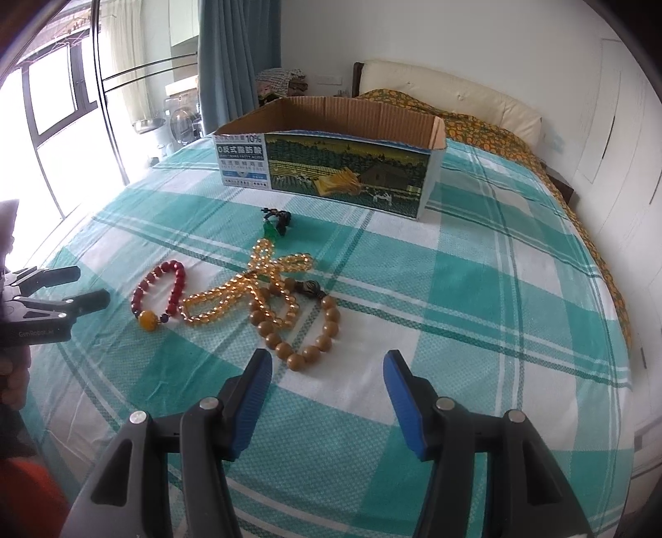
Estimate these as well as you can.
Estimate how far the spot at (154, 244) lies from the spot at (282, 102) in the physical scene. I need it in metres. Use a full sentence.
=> The distance from the spot at (282, 102) to the spot at (154, 244) is 0.339 metres.
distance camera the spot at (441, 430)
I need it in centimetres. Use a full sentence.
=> From the lens, the spot at (441, 430) is about 6.0 centimetres away.
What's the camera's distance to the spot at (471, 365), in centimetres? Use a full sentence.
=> The camera sees the spot at (471, 365) at a depth of 16.1 centimetres.
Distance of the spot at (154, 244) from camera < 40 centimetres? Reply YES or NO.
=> YES
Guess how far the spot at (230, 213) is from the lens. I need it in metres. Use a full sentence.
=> The spot at (230, 213) is at a depth of 0.279 metres.
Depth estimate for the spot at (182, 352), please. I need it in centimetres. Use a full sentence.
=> The distance between the lens and the spot at (182, 352) is 16.5 centimetres.
